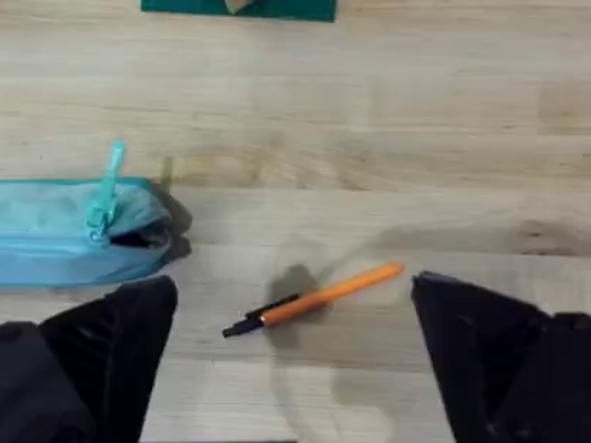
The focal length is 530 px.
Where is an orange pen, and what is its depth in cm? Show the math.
Location: (299, 303)
Edge pixels: (222, 333), (402, 265)
Size in the image = sqrt((402 - 222)^2 + (333 - 265)^2) = 192 px
Actual size: about 14.6 cm
Depth = focal length * actual size / size in the image = 530 * 14.6 / 192 = 40.3 cm
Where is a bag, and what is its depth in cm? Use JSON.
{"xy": [7, 231], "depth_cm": 33.7}
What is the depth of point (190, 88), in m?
0.426
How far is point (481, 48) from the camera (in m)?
0.404
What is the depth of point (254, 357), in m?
0.406
